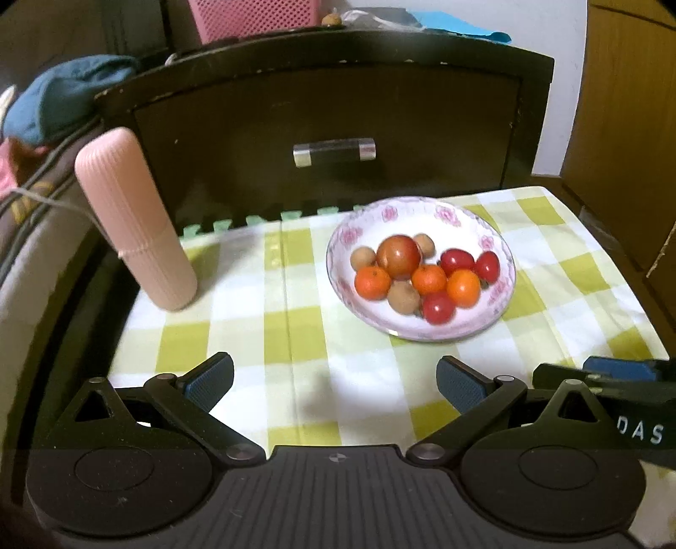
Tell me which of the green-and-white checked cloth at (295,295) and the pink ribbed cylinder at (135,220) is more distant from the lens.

green-and-white checked cloth

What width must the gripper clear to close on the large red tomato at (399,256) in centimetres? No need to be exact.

4

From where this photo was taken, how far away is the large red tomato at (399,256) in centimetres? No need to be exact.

28

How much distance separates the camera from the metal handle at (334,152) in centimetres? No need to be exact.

32

